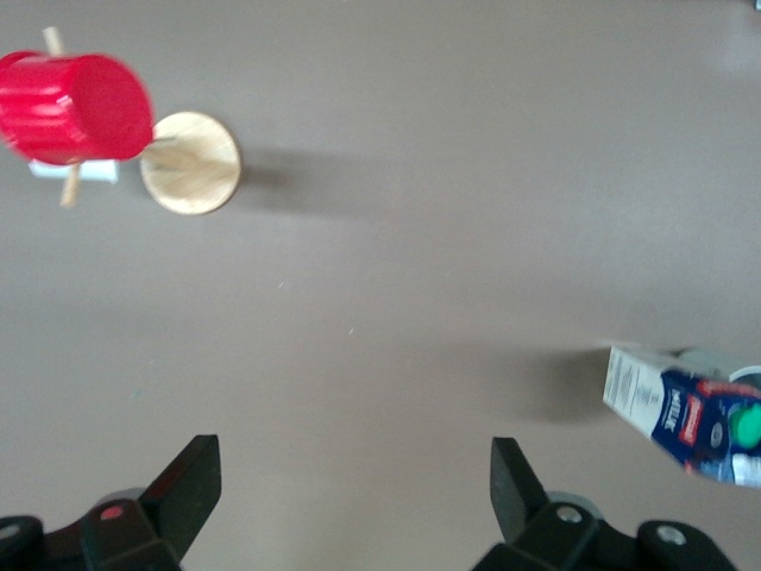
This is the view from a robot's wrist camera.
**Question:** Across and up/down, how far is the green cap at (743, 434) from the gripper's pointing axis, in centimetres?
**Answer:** right by 31.9 cm and down by 8.2 cm

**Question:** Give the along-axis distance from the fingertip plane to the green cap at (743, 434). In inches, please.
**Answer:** 8.8 in

